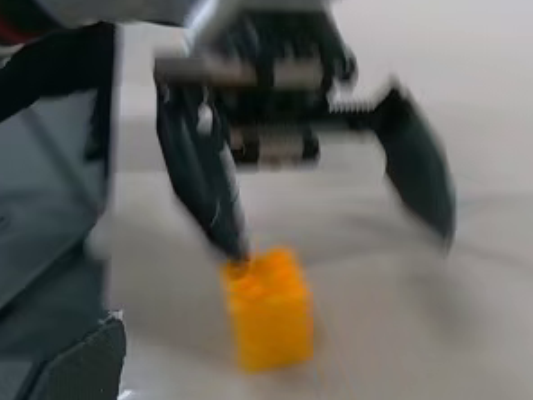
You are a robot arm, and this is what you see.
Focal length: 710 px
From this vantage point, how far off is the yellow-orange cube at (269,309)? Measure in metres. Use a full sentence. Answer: The camera is separated from the yellow-orange cube at (269,309) by 0.272 metres.
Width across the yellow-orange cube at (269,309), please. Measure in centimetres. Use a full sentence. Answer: In reality, the yellow-orange cube at (269,309) is 3.1 centimetres wide.
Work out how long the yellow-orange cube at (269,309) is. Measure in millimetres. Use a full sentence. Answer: The estimate for the length of the yellow-orange cube at (269,309) is 49 millimetres.
